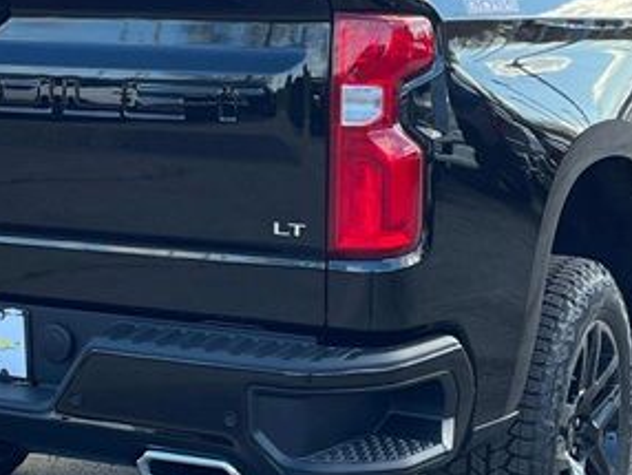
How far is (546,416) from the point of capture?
10.7 ft

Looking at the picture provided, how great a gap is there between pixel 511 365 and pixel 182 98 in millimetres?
908

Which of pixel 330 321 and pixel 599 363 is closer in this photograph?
pixel 330 321

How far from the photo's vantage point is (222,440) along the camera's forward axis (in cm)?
285

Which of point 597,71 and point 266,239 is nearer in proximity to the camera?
point 266,239

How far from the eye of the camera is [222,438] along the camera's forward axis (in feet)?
9.34

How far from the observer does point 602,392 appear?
3706 millimetres

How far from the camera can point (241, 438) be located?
2.81m

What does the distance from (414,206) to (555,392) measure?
73 cm

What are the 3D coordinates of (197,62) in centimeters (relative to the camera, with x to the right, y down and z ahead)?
(-23, -33, 279)

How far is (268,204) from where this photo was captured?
9.13 ft

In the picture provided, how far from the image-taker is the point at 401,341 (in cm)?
284

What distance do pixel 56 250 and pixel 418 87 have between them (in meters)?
0.81

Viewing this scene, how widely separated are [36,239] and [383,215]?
74cm

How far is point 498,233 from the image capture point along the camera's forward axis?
3.02m

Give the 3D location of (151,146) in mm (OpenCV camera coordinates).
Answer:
(-321, -176, 2850)

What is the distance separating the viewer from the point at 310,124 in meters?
2.72

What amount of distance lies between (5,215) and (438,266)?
0.90m

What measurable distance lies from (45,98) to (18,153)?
136 millimetres

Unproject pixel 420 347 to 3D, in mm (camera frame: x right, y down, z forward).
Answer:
(200, 211, 2833)

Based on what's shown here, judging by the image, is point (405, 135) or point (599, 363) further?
point (599, 363)
